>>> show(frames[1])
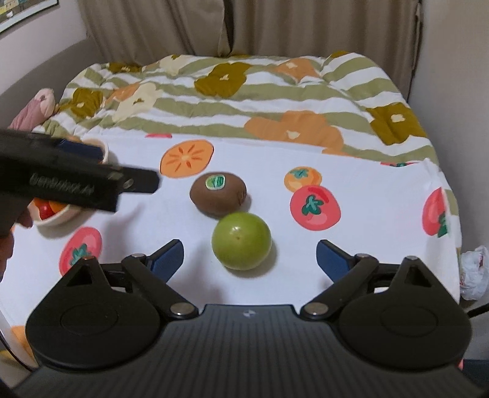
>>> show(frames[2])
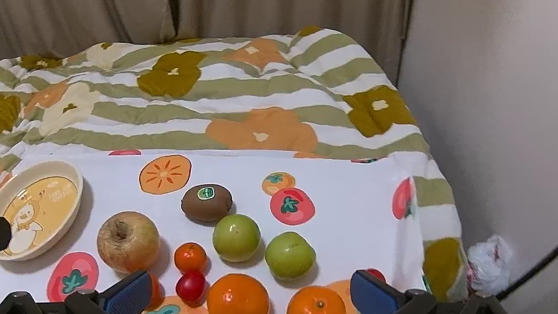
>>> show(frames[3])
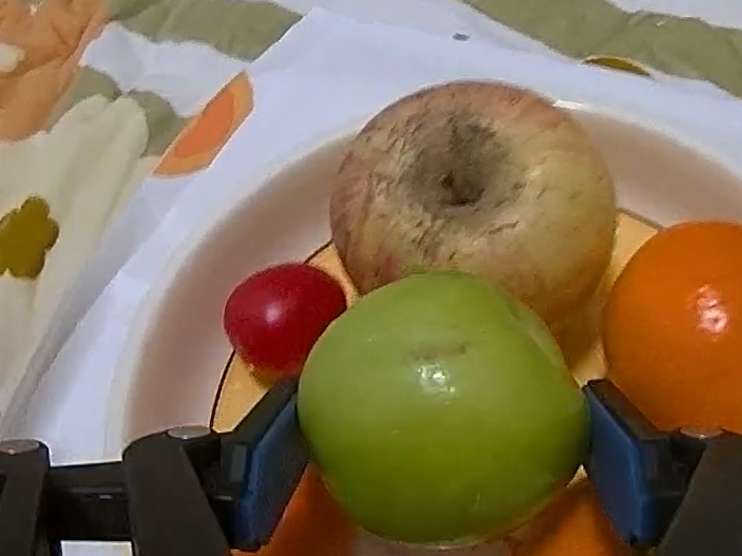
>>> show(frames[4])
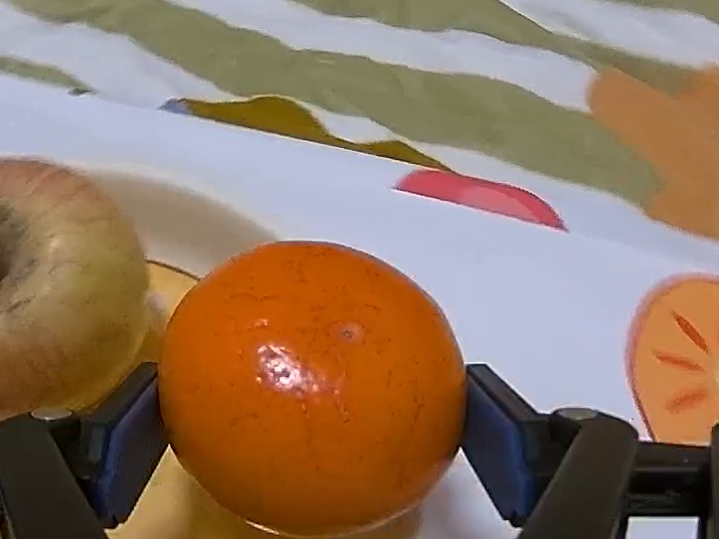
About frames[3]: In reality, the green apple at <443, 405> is 0.04 m wide.
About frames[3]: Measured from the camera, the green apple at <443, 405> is 0.11 m away.
